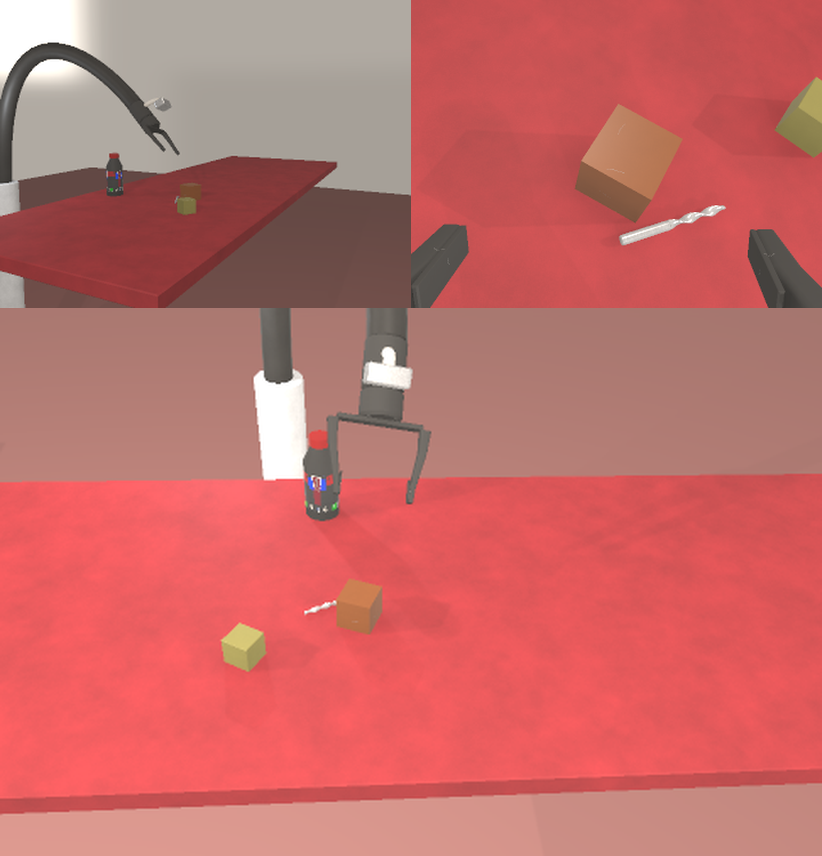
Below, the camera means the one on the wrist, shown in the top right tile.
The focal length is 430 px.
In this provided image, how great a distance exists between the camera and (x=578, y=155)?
29.1cm

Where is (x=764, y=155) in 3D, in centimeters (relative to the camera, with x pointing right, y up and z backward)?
(10.9, -0.1, -31.5)

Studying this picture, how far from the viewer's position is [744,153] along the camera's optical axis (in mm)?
313

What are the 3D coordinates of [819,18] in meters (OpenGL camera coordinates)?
(0.190, 0.127, -0.388)

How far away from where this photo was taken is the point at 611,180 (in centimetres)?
24.3

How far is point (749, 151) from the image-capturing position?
0.31 metres

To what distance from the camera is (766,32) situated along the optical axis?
36.9 cm

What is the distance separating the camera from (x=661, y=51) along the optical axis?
340 millimetres

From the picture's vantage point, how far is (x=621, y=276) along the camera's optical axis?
0.26m

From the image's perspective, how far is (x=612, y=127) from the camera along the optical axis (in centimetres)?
25.3

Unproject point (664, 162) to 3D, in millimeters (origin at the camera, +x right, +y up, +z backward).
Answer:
(27, -5, -249)

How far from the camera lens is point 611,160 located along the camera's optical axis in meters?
0.24
